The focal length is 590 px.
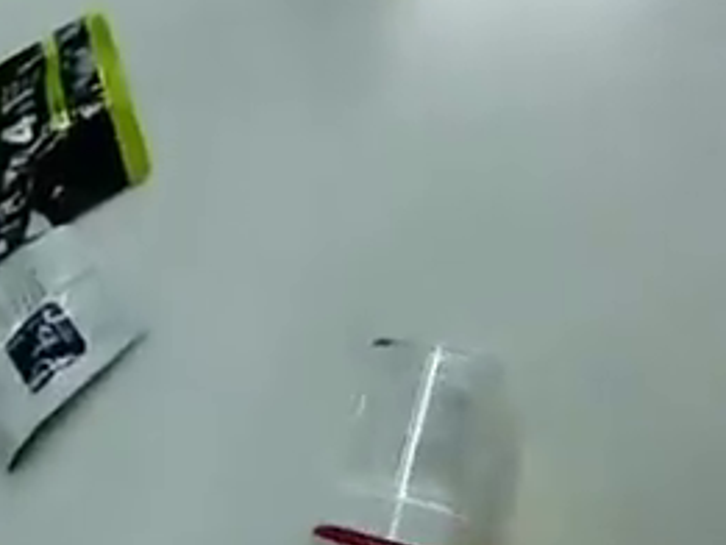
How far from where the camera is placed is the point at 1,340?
16.0cm

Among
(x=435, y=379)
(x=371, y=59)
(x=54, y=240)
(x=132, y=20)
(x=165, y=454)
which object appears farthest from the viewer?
(x=132, y=20)

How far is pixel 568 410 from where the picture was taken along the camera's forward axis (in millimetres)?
134

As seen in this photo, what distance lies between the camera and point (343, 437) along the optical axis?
13.7 cm

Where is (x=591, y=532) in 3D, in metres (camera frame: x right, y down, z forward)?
(0.054, 0.057, 0.120)

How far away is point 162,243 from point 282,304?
0.045m

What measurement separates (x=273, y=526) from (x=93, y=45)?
0.691 feet

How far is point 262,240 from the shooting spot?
6.52 inches

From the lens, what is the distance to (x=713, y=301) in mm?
144

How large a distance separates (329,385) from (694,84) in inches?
6.54

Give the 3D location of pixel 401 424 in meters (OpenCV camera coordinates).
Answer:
(0.008, 0.029, 0.109)

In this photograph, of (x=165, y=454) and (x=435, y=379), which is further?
(x=165, y=454)

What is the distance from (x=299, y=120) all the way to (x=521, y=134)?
0.227ft

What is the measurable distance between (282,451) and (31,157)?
15.0 cm

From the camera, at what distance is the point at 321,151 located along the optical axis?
178 mm

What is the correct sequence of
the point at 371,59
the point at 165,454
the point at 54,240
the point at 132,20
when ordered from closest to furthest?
the point at 165,454, the point at 54,240, the point at 371,59, the point at 132,20

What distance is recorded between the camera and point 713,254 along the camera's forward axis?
15.0 cm

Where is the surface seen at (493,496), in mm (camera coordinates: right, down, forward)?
(31, 50, 126)

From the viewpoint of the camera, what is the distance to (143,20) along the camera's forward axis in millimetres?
229

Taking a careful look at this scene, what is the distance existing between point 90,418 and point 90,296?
38mm

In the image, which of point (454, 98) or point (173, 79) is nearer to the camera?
point (454, 98)

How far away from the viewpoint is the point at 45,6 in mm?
255
